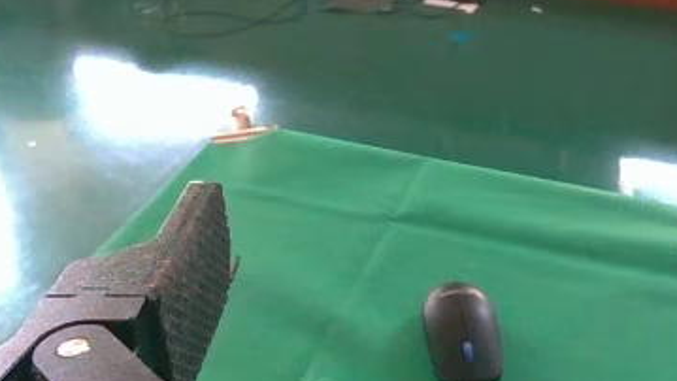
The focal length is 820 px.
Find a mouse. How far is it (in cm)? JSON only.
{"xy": [457, 312], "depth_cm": 68.8}
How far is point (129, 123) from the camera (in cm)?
272.5
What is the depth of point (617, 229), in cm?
83.9
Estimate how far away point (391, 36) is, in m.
3.267
